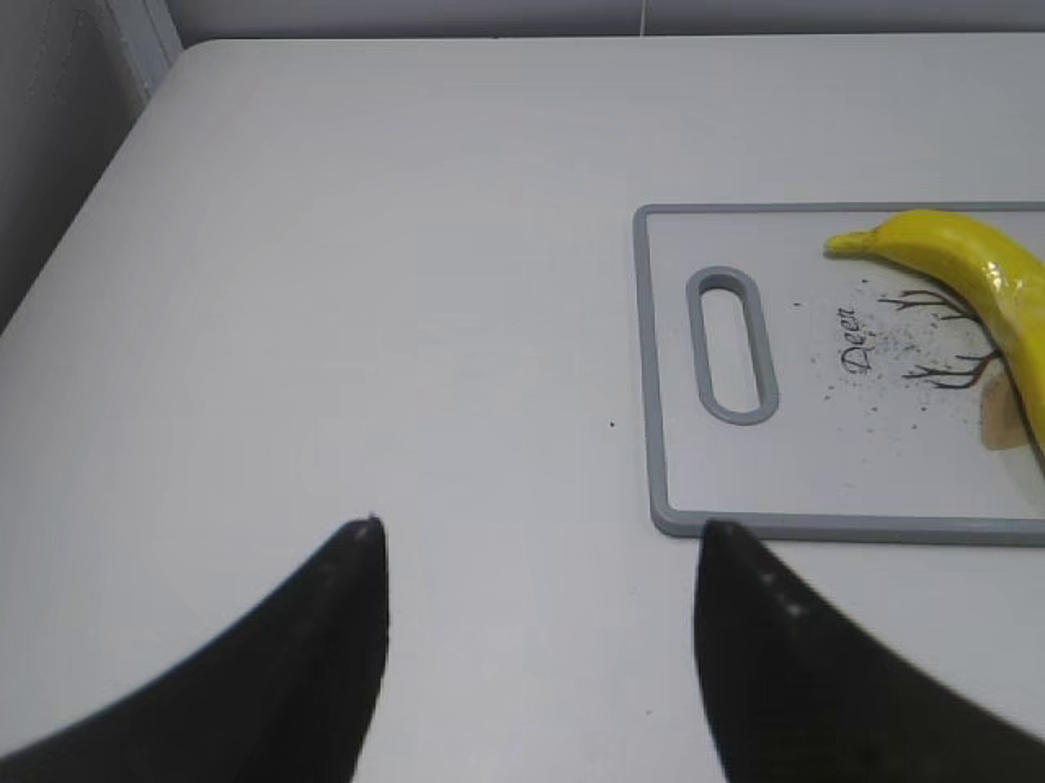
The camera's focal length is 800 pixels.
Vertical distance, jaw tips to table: 22.7 cm.
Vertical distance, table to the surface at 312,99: 0.0 cm.
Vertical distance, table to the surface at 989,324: 1.6 cm.
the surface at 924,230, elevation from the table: 3.2 cm.
